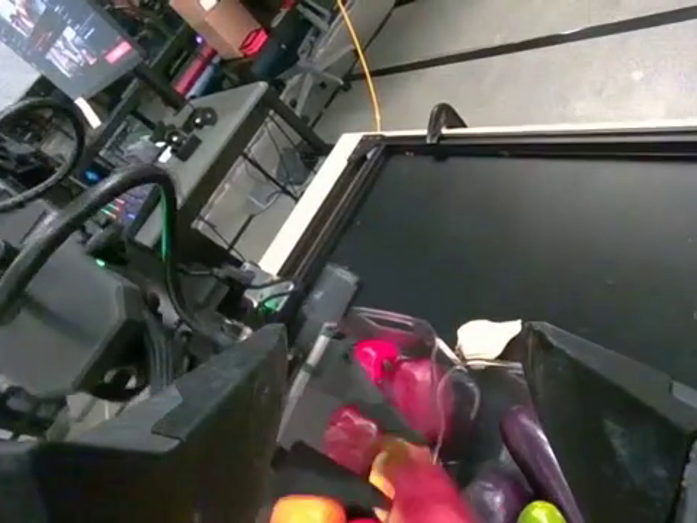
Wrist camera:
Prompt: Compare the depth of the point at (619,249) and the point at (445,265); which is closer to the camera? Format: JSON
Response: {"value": "point at (619,249)"}

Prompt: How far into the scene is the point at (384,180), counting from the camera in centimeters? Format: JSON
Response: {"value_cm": 79.1}

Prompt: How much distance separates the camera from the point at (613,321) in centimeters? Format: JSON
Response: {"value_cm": 41.7}

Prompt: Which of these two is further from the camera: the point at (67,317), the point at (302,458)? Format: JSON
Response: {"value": "point at (302,458)"}

